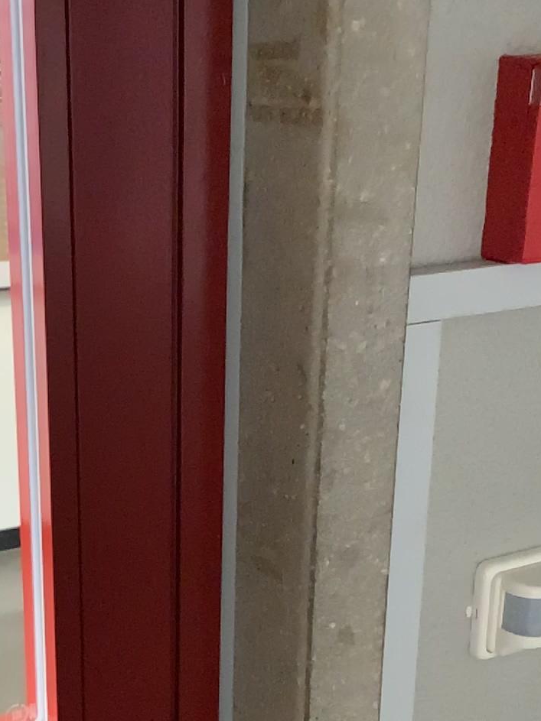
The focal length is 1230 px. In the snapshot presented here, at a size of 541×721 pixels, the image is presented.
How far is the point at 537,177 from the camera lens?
0.87 meters

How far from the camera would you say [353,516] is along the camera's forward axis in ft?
2.90

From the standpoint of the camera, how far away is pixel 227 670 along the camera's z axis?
2.95 feet

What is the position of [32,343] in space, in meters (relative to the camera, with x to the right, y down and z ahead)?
(-0.15, -0.01, 0.76)

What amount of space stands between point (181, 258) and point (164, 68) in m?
0.12

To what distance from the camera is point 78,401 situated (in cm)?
79

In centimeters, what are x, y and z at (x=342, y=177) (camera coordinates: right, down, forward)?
(5, -12, 81)

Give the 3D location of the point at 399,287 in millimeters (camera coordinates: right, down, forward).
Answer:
(86, -49, 842)

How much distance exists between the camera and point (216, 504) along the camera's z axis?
2.83ft

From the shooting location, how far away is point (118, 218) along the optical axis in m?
0.77

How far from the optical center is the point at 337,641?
890mm

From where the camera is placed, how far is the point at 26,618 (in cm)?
81

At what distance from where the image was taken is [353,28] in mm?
788
